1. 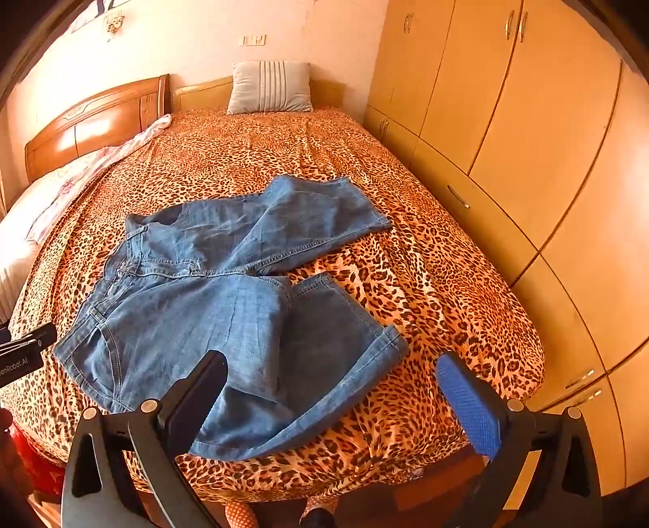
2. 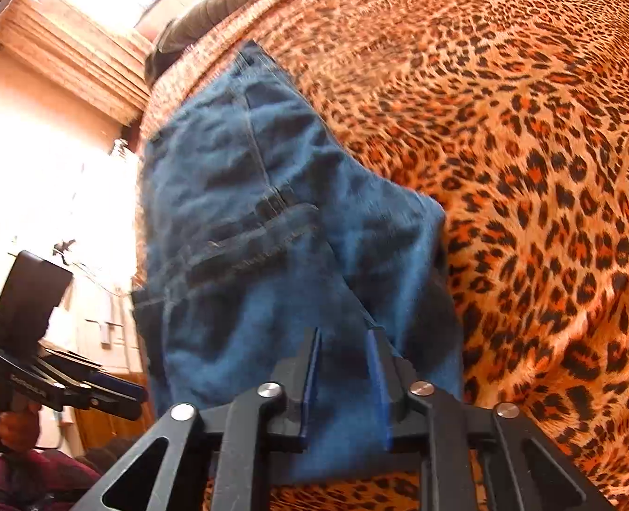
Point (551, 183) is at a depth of 12.2 centimetres.
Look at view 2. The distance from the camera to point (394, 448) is 6.2 centimetres.
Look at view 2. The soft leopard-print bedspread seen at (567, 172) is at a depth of 11.7 centimetres.
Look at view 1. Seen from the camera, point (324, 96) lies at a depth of 151.0 centimetres.
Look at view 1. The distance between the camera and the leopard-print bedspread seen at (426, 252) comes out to 49.4 centimetres.
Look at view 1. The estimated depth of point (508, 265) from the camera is 67.0 centimetres.
